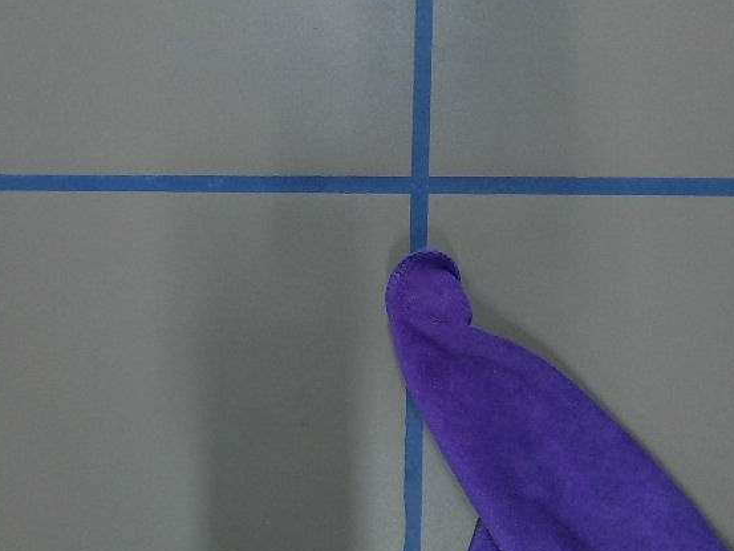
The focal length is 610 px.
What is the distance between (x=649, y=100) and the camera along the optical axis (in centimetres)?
34.5

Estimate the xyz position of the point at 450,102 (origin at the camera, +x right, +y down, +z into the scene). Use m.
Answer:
(0.048, -0.099, 0.352)

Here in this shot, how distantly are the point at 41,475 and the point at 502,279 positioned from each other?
0.965 feet

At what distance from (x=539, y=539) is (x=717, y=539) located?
0.309 feet

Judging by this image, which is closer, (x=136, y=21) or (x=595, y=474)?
(x=595, y=474)

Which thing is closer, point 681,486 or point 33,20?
point 681,486

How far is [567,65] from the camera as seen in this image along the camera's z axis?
13.72 inches

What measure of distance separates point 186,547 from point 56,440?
0.100 m

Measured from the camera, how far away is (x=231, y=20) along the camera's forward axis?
361mm

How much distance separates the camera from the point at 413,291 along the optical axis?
33.5 centimetres

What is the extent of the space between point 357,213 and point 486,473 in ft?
0.522

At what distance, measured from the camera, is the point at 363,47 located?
356mm

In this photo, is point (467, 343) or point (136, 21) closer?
point (467, 343)

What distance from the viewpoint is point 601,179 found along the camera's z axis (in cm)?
34.6

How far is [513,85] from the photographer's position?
350 millimetres

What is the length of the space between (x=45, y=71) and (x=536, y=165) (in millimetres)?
301

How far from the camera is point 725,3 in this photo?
1.128ft

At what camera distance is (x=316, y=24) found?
0.358m

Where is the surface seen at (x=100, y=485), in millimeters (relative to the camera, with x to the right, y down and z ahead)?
(-157, 123, 359)

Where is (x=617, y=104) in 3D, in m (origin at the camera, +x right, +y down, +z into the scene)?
(0.140, -0.096, 0.346)

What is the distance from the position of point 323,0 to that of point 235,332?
0.664ft
